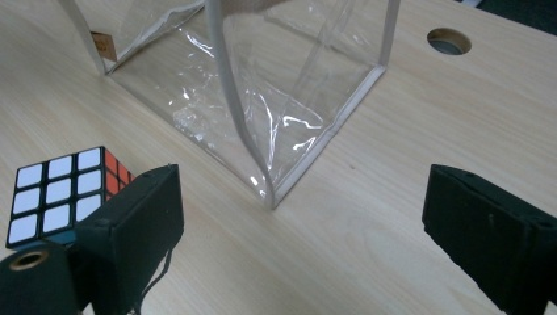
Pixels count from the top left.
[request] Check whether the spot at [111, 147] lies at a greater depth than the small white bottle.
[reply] I can't tell, because I don't see any small white bottle.
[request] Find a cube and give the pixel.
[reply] [62, 190]
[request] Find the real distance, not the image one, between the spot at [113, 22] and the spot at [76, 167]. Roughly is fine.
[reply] Close to 26 cm.
